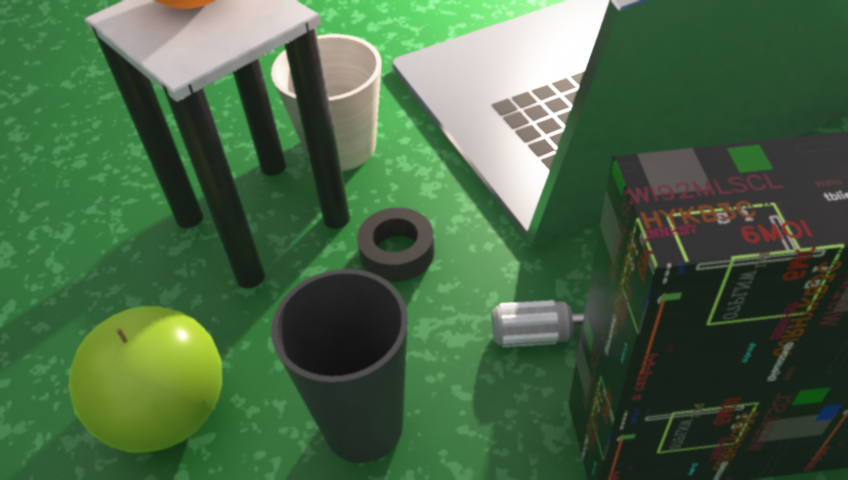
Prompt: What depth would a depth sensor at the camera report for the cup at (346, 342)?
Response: Somewhere near 44.0 cm.

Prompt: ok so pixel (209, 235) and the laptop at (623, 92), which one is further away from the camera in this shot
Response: Pixel (209, 235) is farther.

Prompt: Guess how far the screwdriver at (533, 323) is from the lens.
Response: Maybe 47.6 cm.

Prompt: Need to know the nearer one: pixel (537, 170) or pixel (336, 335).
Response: It looks like pixel (336, 335) is nearer.

